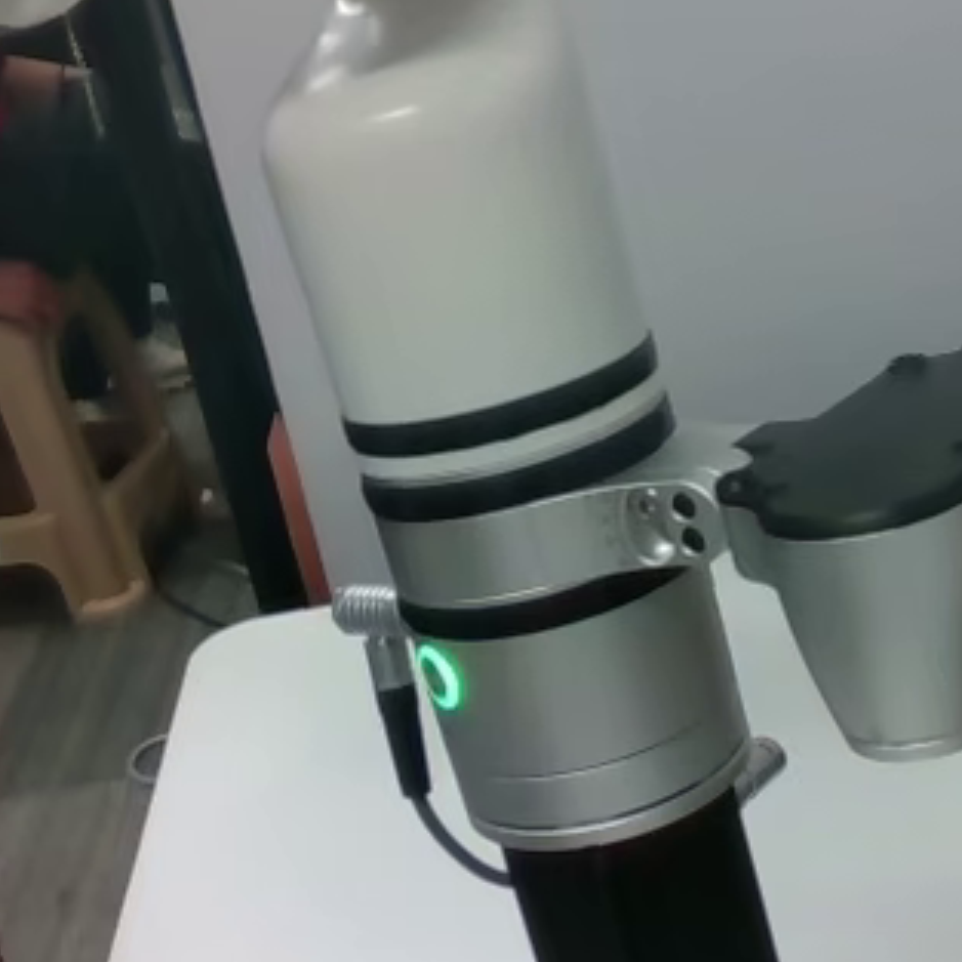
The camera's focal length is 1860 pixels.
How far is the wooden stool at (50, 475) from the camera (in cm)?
270.8
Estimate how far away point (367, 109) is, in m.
0.326
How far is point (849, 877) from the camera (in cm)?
58.4
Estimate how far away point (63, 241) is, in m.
2.602
